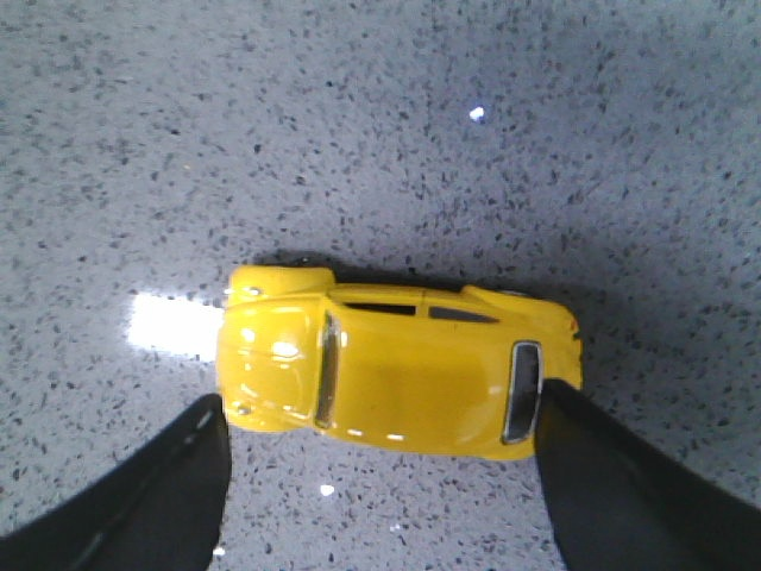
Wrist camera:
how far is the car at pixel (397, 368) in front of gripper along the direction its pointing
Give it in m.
0.031
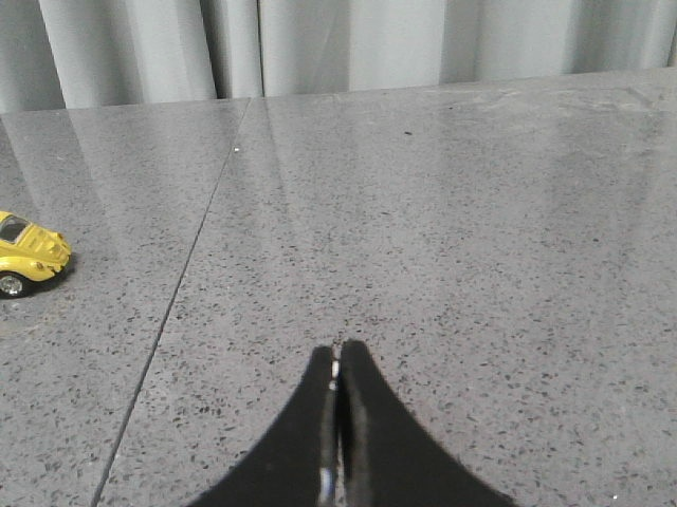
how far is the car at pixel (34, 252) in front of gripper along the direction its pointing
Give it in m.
0.164
